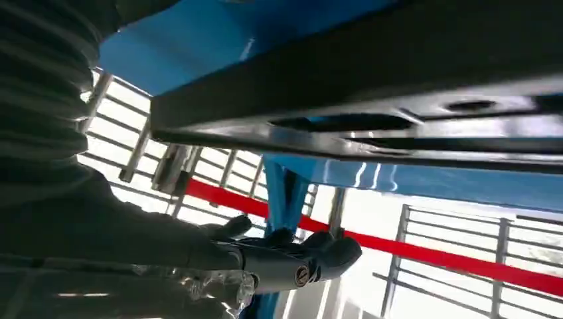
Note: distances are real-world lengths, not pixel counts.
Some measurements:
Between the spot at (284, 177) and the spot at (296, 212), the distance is 67 mm.
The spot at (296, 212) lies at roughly 485 mm from the camera.
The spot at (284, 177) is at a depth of 468 mm.
